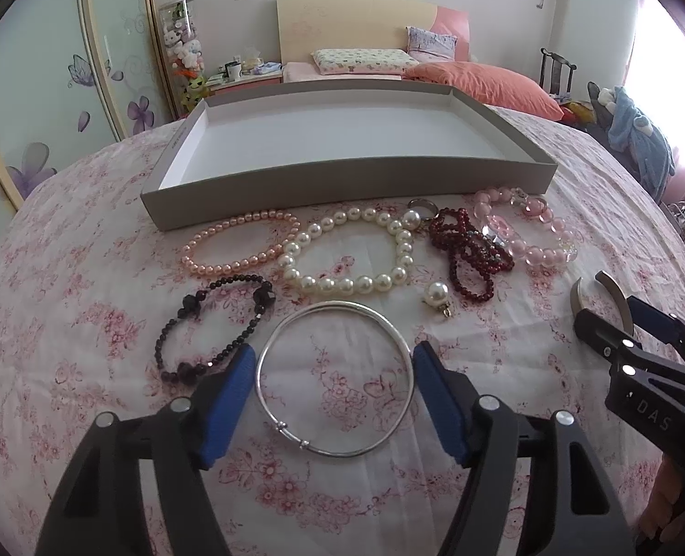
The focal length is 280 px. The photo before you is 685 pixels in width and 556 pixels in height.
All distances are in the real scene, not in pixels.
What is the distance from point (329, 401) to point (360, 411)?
0.54 inches

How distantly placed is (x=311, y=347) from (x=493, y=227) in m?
0.14

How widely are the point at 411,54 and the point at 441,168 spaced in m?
2.09

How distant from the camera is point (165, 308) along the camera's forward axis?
13.5cm

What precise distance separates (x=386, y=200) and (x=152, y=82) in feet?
6.84

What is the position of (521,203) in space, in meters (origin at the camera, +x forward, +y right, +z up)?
(0.188, 0.144, 0.060)

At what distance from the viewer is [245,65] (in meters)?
1.44

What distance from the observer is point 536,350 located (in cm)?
12.3

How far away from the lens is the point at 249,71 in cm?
144.2

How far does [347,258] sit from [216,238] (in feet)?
0.28

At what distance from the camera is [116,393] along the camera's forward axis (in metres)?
0.10

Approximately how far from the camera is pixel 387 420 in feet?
0.35

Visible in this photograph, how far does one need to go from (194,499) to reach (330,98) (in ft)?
1.21

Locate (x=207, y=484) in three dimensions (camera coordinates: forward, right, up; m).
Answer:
(0.085, -0.056, -0.087)

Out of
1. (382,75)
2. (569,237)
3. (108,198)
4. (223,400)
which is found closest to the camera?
(223,400)

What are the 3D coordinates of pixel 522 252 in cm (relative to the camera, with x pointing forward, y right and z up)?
(16.1, 12.0, 1.7)

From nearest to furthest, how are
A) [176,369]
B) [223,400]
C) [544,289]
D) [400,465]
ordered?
[223,400] < [400,465] < [176,369] < [544,289]

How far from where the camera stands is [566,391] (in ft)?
0.35

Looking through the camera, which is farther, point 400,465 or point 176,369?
point 176,369

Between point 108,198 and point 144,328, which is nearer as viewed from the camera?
point 144,328

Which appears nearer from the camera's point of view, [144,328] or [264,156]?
[144,328]

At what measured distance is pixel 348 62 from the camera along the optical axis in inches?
52.34

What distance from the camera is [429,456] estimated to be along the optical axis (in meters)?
0.10
